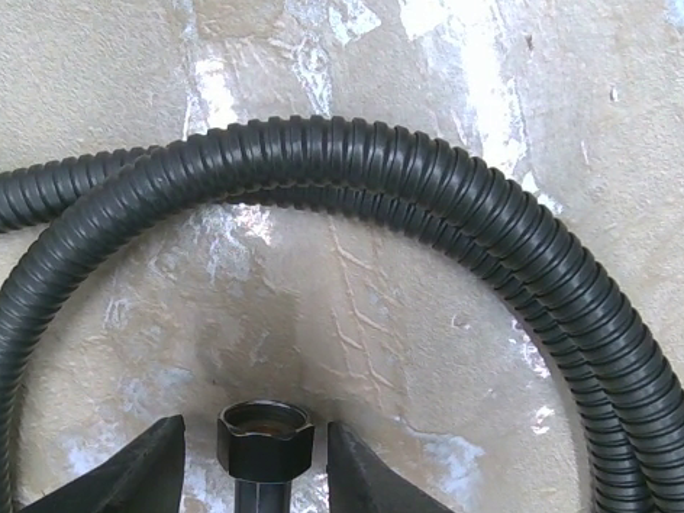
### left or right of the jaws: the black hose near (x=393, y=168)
Right

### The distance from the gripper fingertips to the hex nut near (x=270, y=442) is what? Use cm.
Around 1.9 centimetres

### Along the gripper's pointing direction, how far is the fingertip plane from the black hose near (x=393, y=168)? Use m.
Around 0.018 metres

